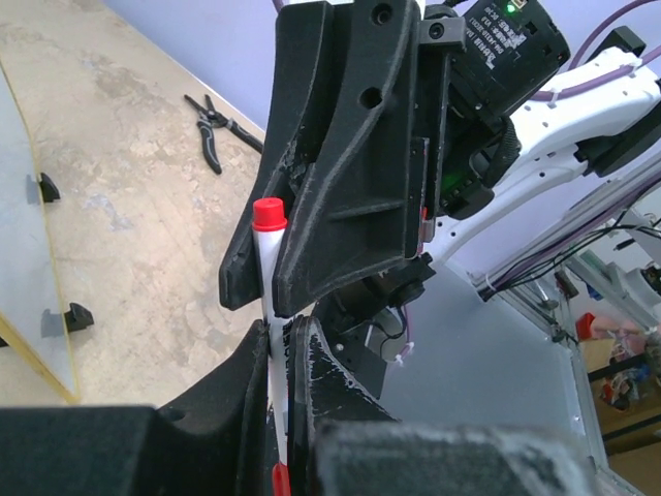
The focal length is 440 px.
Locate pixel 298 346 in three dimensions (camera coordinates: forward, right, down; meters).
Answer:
(0.114, -0.008, 0.025)

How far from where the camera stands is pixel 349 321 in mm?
582

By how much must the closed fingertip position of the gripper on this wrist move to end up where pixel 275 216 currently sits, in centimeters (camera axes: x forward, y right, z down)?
(-1.6, -0.2, -3.5)

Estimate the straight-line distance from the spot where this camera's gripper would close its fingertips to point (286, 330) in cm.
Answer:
1.5

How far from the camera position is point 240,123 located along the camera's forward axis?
0.744 meters

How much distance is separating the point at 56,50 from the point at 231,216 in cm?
32.9

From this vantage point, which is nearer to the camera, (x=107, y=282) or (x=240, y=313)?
(x=107, y=282)

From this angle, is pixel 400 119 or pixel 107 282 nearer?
pixel 400 119

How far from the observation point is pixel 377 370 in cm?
57.6

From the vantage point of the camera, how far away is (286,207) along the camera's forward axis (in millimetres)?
153

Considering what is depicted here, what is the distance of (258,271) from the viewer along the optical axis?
135 millimetres

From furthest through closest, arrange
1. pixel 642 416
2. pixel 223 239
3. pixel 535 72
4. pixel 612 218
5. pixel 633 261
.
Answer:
pixel 642 416
pixel 633 261
pixel 612 218
pixel 223 239
pixel 535 72

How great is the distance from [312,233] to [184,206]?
46.0cm

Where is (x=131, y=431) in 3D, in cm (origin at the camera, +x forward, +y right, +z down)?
(3.3, -1.5, 1.4)

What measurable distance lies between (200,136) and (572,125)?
19.27 inches

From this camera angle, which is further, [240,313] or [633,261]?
[633,261]

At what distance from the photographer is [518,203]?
1.618 ft

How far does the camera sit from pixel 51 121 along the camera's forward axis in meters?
0.508

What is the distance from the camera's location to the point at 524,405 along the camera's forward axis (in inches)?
28.80

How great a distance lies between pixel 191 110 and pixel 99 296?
368 mm

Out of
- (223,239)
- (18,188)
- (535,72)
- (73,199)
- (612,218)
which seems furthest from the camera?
(612,218)

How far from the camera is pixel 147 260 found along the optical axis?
1.560 ft

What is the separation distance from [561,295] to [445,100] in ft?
3.485

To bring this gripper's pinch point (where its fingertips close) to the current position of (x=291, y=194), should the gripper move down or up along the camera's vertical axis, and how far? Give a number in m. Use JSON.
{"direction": "up", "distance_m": 0.044}

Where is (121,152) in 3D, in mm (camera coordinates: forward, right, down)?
(545, -263, -120)

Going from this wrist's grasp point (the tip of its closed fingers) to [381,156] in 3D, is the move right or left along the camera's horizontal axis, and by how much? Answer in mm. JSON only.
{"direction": "right", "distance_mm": 34}

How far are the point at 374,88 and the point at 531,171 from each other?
0.368 metres
